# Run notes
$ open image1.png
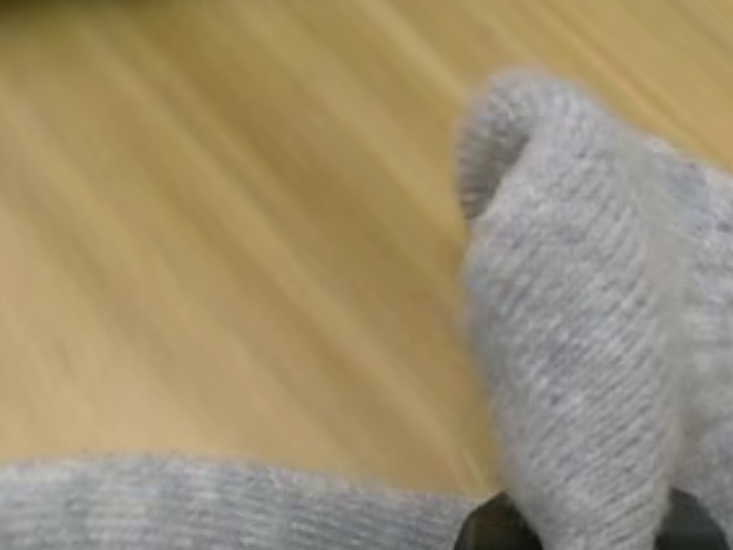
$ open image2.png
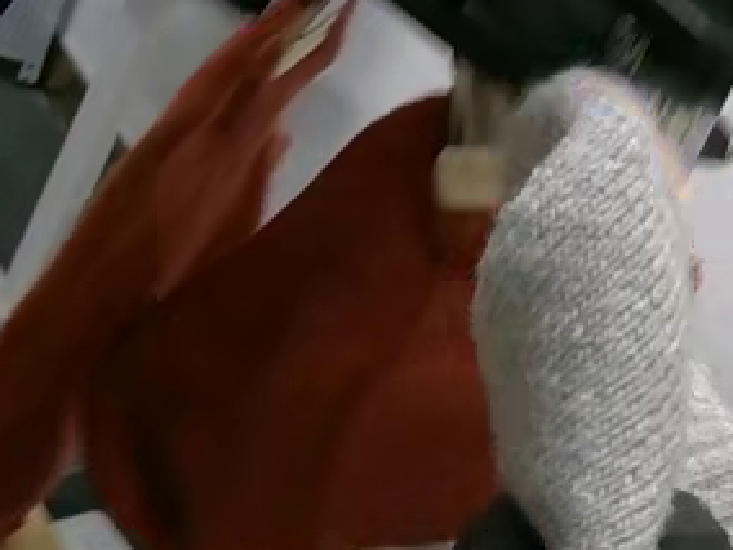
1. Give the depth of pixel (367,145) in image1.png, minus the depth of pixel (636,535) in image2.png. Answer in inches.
3.2
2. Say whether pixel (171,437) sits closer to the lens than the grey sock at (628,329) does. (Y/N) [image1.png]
N.
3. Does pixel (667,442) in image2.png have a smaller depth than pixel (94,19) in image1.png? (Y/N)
Y.
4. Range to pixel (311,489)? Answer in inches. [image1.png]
3.8
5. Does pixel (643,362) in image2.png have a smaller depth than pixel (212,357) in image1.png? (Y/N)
Y.
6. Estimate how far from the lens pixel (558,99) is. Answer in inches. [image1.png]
3.8
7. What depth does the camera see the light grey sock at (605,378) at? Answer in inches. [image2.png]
2.9
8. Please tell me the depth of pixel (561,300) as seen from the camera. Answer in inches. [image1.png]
3.1
